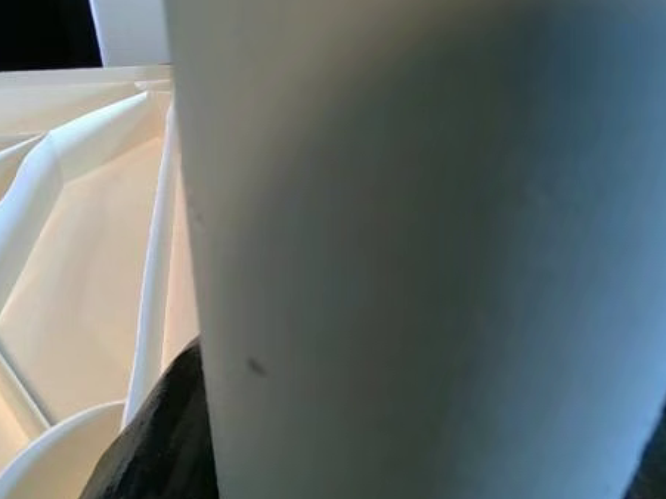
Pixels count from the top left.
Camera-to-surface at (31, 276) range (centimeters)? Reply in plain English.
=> Looks like 19.5 cm.
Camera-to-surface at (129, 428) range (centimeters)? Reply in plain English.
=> Looks like 6.7 cm.
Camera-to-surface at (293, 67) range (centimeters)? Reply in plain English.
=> Looks like 4.6 cm.
